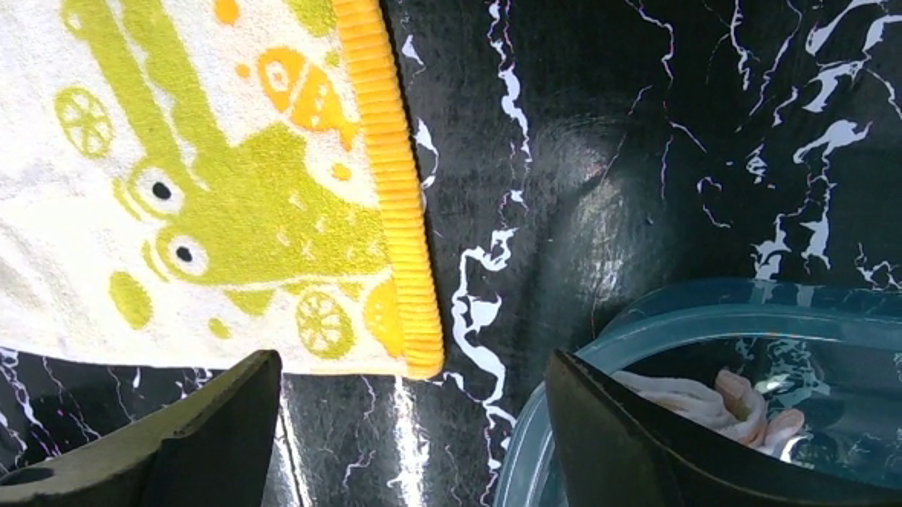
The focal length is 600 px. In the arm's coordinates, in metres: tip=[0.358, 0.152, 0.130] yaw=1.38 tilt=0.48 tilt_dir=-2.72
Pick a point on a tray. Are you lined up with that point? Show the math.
Tray: at (642, 332)
Spot straight below the gripper: (496, 201)
Offset right in the picture ≈ 0.057 m
Offset up in the picture ≈ -0.007 m
Picture right, in the arm's axes = (cos(yaw), sin(yaw)) = (cos(1.38), sin(1.38)) = (0.190, 0.982)
Picture up, in the arm's axes = (-sin(yaw), cos(yaw)) = (-0.982, 0.190)
Move = offset right × picture right + offset up × picture up = 0.057 × (0.190, 0.982) + (-0.007) × (-0.982, 0.190) = (0.018, 0.055) m
Target = tip + move = (0.358, 0.152) + (0.018, 0.055) = (0.376, 0.207) m
Distance to move = √(0.018² + 0.055²) = 0.058 m
Lined up (within 0.02 m)? 0.058 ≥ 0.02, so no
